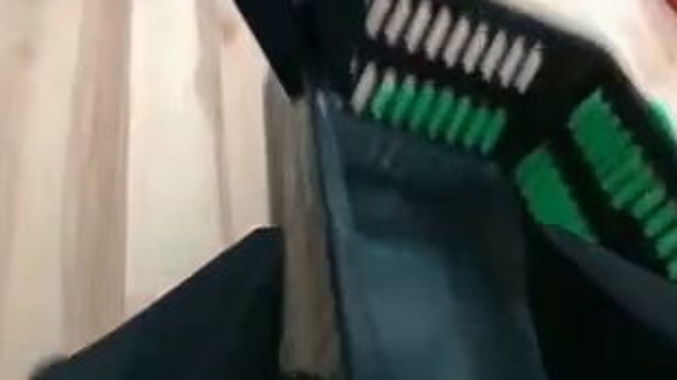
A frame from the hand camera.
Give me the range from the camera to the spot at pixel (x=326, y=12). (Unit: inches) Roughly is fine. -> 5
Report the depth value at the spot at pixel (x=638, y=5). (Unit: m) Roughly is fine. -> 0.49
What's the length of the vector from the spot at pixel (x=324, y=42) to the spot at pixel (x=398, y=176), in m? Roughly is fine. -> 0.08
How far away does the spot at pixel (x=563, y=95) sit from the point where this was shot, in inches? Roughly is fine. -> 9
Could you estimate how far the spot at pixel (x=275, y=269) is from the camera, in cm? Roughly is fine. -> 9
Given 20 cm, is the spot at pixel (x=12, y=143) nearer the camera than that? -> No
